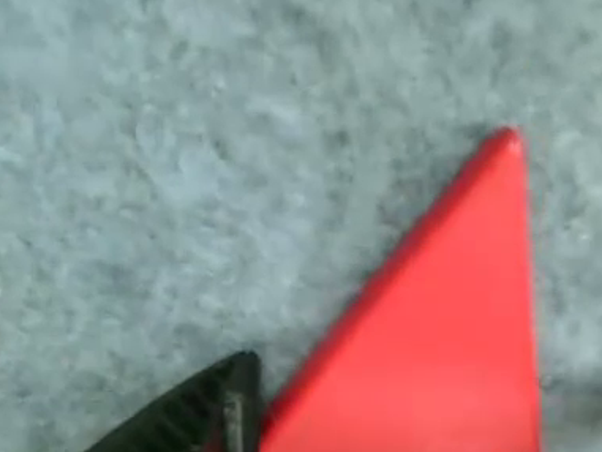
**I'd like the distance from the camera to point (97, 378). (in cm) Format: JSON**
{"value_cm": 11.7}

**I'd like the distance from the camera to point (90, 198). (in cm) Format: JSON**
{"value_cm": 10.7}

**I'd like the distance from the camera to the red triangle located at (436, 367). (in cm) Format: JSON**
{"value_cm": 10.6}

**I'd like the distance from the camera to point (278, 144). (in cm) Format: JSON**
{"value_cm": 10.5}

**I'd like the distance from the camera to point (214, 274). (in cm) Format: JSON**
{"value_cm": 11.1}

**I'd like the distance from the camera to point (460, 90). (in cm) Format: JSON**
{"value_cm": 10.2}

